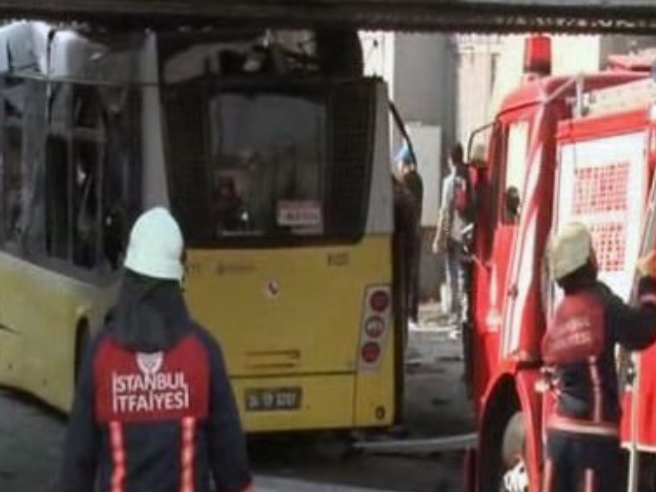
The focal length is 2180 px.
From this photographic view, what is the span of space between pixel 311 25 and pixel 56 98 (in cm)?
286

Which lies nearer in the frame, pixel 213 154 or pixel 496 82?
pixel 213 154

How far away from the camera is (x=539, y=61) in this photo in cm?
1335

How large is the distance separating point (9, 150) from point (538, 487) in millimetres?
9823

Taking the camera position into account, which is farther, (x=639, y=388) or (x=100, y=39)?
(x=100, y=39)

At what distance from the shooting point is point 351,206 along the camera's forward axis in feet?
51.2

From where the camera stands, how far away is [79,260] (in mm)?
16656

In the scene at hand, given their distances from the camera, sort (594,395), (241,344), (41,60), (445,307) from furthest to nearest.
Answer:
(445,307) > (41,60) > (241,344) > (594,395)

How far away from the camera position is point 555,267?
972 cm

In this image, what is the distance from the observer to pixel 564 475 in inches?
381

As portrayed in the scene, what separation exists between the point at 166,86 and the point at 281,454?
296cm

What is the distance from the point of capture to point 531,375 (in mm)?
11147

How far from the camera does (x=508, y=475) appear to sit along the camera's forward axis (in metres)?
11.4

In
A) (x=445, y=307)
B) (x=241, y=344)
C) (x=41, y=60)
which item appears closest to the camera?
(x=241, y=344)

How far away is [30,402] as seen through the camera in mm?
19305

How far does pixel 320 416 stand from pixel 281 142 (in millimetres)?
1961

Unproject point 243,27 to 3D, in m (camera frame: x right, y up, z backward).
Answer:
(-0.61, 1.59, -15.83)

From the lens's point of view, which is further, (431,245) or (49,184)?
(431,245)

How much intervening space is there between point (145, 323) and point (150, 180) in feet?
29.0

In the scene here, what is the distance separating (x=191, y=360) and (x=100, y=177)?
32.2 ft

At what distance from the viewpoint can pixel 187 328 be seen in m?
6.43

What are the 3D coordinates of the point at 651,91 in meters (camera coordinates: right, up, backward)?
(1.54, 0.73, -10.45)

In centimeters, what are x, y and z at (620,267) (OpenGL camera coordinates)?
(141, -11, -1062)
